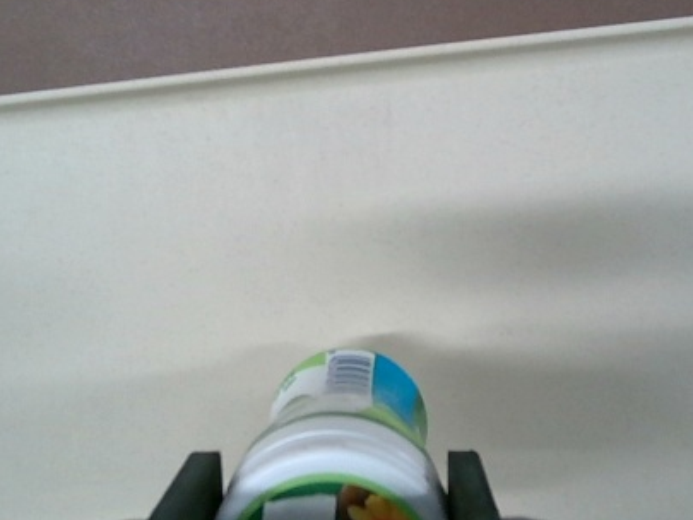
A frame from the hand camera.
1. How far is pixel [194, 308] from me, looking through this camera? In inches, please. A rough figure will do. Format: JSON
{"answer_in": 10}
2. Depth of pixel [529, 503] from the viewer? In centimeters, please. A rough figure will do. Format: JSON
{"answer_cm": 26}
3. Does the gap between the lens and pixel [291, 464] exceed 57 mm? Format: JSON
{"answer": true}
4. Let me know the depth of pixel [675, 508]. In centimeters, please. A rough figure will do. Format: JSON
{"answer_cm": 26}
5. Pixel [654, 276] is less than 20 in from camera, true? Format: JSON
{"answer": true}
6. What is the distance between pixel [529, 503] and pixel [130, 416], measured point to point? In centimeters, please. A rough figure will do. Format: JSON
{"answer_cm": 17}
